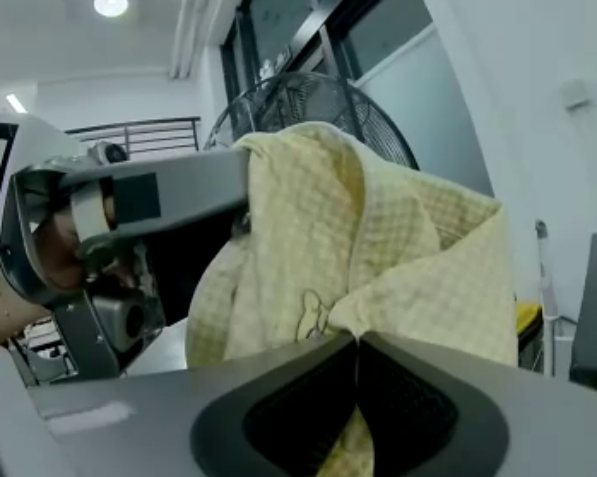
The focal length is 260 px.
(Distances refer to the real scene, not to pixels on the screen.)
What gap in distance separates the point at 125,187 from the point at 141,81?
17.956ft

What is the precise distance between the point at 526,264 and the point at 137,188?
1.084 m

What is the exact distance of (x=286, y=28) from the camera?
2230 millimetres

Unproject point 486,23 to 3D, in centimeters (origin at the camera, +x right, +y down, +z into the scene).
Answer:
(62.5, -76.7, 57.1)

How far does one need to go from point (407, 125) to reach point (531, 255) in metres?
1.030

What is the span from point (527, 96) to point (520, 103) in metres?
0.033

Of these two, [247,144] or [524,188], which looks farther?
[524,188]

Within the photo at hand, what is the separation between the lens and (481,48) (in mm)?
627

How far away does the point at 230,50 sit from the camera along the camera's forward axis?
11.843ft

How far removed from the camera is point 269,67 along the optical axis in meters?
2.353

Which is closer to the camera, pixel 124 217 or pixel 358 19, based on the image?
pixel 124 217

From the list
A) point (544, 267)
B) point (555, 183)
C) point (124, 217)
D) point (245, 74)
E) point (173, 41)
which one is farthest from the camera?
point (173, 41)

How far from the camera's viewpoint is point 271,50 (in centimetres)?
260.3

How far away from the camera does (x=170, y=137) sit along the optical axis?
4.232 meters

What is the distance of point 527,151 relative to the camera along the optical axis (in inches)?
24.26

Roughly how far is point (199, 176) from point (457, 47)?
1.100 m

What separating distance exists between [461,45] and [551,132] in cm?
48.0

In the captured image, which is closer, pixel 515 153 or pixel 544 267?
pixel 544 267

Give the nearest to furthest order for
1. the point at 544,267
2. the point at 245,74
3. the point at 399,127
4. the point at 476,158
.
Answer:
the point at 544,267 → the point at 476,158 → the point at 399,127 → the point at 245,74

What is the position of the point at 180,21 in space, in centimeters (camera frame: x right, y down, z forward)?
(-197.1, -312.6, 313.0)

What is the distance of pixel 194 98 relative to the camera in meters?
4.368

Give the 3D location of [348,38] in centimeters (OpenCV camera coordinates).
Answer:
(30.7, -152.2, 162.5)

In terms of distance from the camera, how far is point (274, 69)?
7.519 feet
